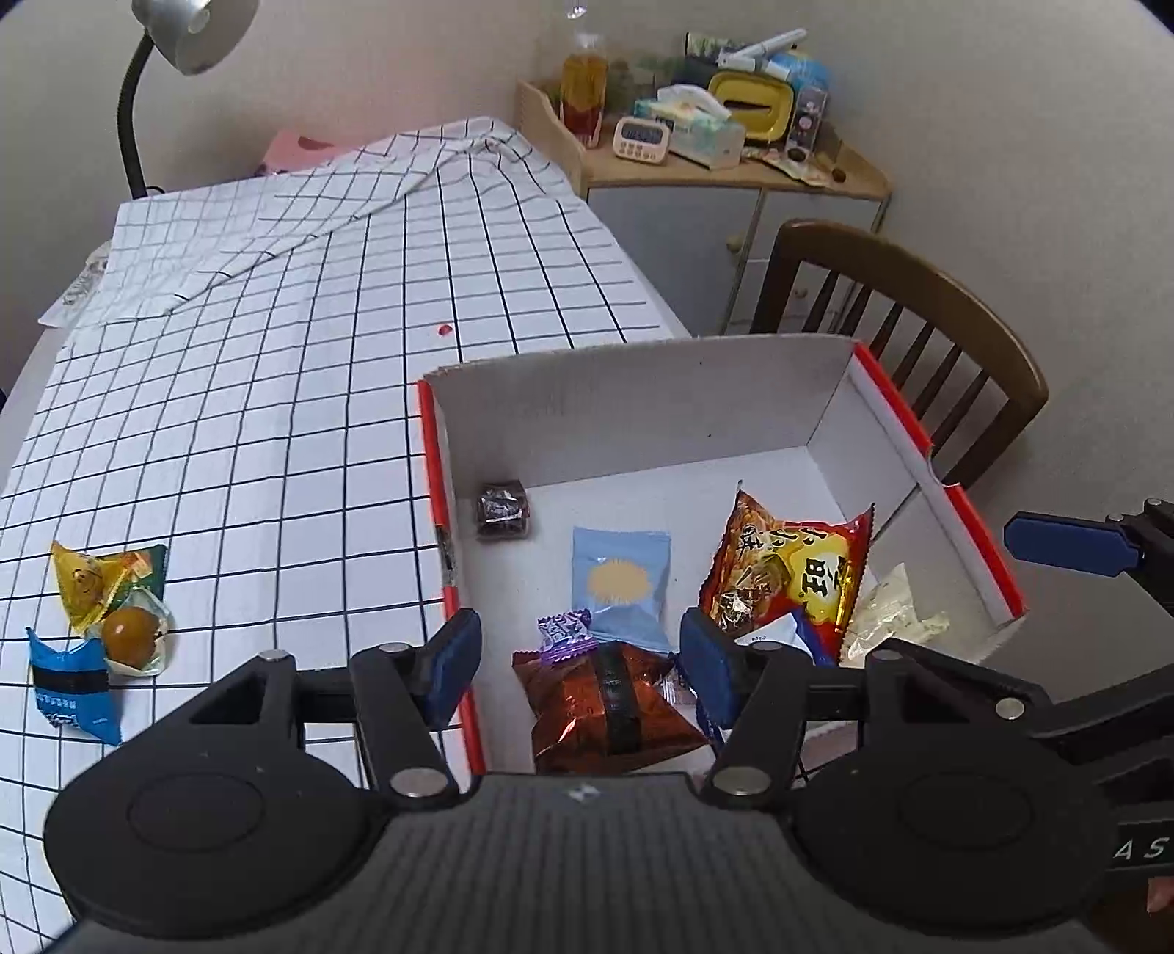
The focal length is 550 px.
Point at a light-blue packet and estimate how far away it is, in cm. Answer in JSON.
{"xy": [617, 568], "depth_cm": 31.2}
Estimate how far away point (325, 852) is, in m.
0.044
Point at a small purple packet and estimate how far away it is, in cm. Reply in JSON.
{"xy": [564, 634], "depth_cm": 26.7}
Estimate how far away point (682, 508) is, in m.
0.361
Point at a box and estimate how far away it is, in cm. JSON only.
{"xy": [650, 435], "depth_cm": 34.9}
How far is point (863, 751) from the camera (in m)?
0.061
